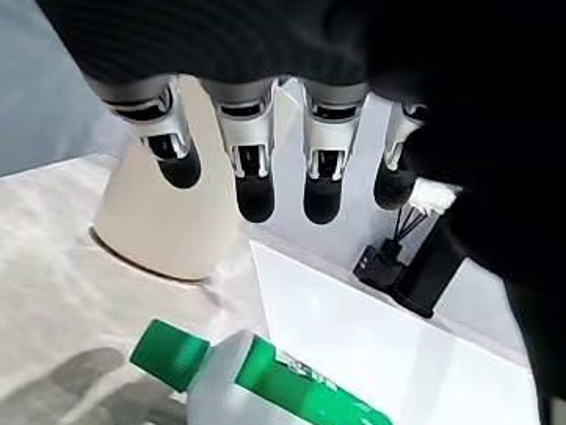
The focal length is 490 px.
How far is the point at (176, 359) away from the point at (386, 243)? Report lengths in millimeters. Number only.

511

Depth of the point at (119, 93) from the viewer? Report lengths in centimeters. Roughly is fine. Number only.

12

